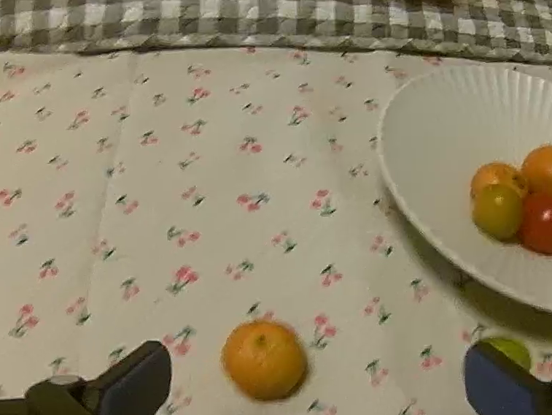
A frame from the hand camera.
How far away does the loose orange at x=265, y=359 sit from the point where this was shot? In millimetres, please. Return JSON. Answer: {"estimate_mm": 227}
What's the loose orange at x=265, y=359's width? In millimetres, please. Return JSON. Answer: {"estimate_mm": 36}
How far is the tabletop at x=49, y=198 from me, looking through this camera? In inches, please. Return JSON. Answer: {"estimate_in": 11.7}
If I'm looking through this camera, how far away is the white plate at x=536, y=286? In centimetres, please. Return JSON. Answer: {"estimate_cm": 26.6}
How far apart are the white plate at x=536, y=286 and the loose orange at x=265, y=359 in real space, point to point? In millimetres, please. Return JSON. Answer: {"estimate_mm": 144}
